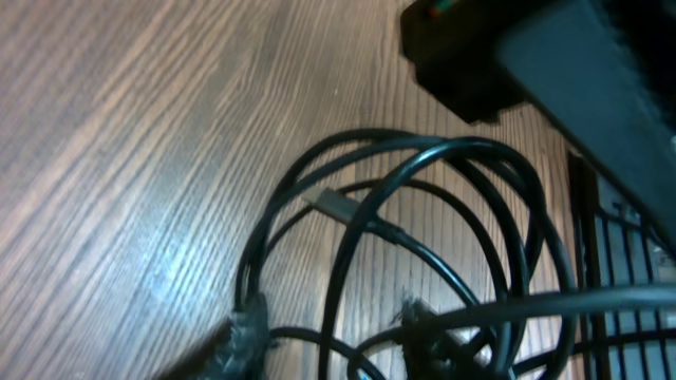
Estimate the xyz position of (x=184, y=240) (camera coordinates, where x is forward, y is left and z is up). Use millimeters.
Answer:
(196, 89, -28)

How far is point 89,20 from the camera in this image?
0.229 meters

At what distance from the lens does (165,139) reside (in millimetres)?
214

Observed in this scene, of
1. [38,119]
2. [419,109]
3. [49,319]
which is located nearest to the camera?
[49,319]

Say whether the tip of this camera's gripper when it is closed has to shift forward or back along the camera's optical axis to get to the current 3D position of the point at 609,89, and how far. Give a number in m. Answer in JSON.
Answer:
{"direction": "back", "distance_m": 0.031}

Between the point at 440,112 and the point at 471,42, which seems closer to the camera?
the point at 471,42

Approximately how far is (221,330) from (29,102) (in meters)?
0.174

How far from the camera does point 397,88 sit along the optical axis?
0.289 metres

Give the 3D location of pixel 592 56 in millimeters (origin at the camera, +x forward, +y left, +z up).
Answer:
(65, -49, 26)

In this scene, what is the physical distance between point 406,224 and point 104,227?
185mm

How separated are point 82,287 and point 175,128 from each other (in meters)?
0.104

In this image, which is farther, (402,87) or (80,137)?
(402,87)

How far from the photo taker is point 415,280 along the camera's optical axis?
229 millimetres

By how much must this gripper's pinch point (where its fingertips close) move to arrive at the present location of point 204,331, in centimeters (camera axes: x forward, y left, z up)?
(8.7, 7.1, -4.2)

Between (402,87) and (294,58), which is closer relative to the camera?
(294,58)

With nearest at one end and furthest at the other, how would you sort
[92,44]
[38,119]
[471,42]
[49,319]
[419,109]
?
[471,42]
[49,319]
[38,119]
[92,44]
[419,109]

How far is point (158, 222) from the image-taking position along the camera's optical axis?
7.70 inches

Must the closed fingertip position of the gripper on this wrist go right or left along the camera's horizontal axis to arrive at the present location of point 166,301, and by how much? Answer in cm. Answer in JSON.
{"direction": "left", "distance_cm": 9.1}

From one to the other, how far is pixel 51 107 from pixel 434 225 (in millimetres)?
256

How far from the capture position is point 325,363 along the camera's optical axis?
0.190 m

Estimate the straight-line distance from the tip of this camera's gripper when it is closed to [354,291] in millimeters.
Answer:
123

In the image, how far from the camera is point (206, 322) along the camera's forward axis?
0.604ft

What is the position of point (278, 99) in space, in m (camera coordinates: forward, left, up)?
(0.250, 0.044, 0.066)

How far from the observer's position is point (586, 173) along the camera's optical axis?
0.295 m

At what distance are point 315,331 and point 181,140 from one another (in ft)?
0.472

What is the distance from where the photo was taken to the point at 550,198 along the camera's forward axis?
0.962 feet

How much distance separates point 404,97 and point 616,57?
9.08 inches
